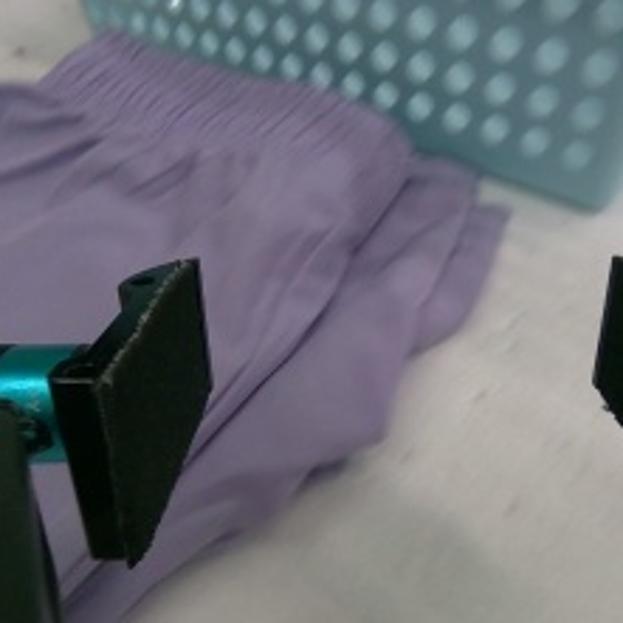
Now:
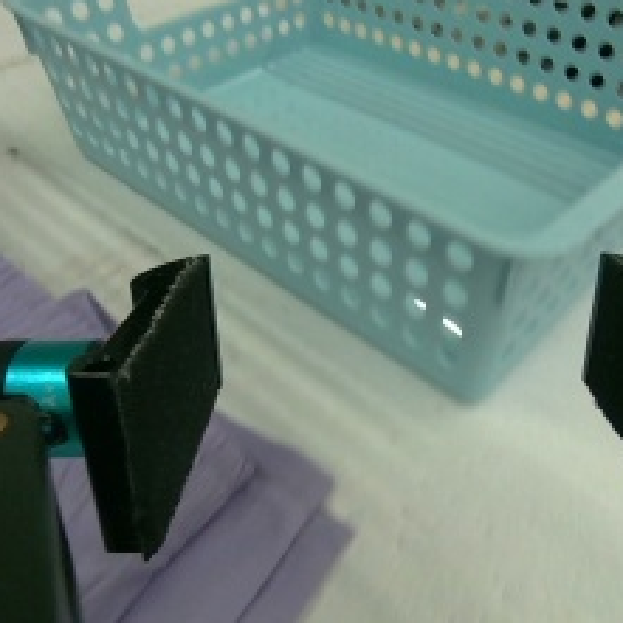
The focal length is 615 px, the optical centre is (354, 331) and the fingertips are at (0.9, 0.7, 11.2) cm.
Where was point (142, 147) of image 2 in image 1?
[160, 1]
